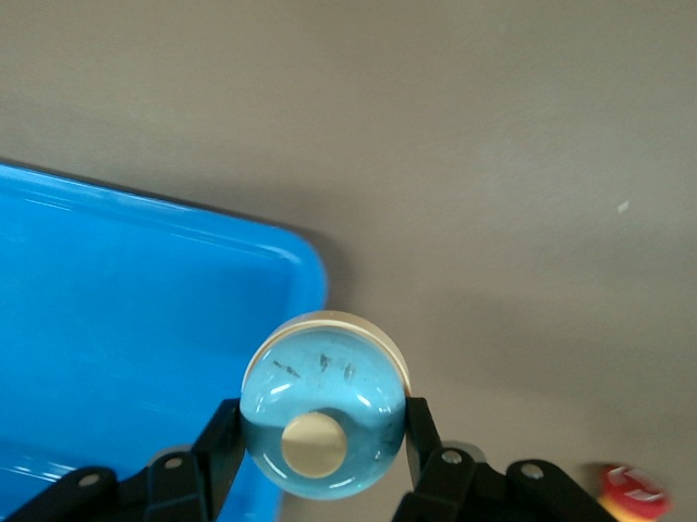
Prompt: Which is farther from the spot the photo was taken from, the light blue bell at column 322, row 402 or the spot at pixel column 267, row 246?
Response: the spot at pixel column 267, row 246

